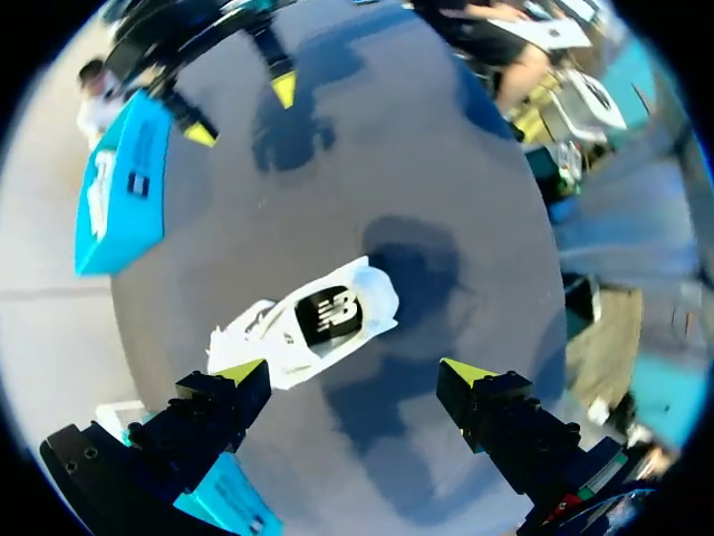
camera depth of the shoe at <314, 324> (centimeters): 26.5
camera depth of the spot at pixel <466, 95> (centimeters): 26.9
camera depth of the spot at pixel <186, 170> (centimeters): 34.2
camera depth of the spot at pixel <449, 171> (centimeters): 27.8
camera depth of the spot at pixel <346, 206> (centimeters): 29.7
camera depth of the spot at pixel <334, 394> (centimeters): 29.9
